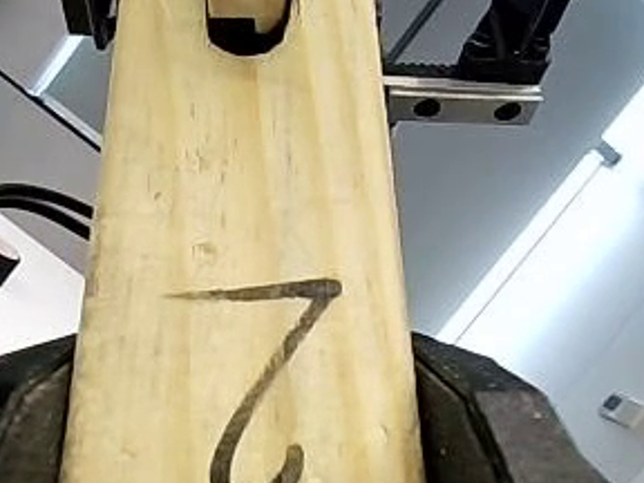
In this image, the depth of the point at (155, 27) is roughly 10.4 centimetres.
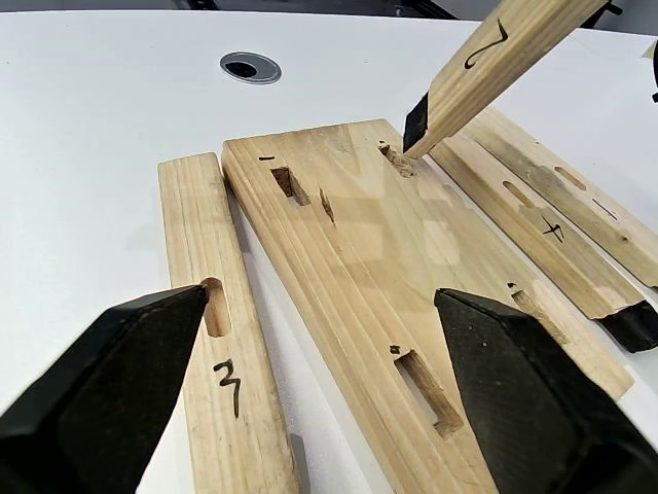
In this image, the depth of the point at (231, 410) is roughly 11.9 centimetres.
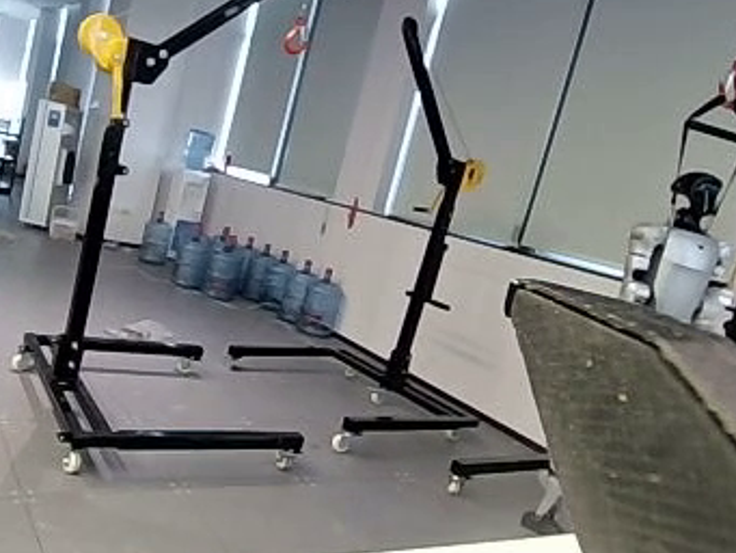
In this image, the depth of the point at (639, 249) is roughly 220.1 centimetres.
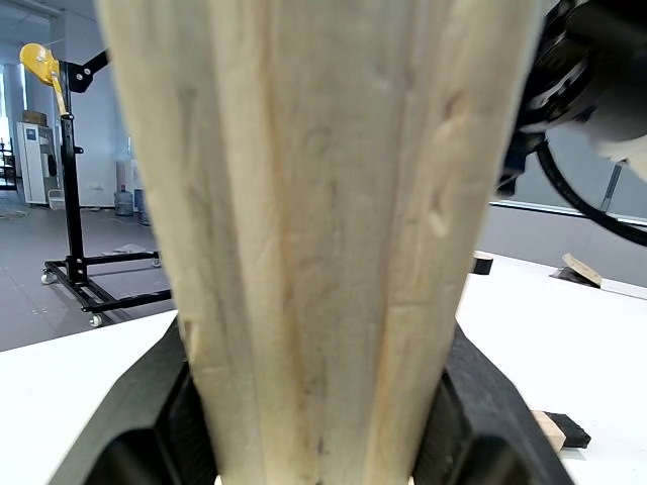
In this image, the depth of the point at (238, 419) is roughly 6.2 centimetres.
